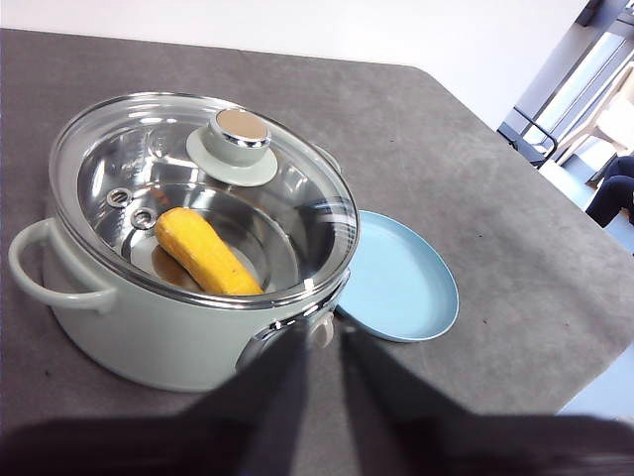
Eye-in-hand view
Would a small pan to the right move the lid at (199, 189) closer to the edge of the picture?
yes
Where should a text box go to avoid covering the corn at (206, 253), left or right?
right
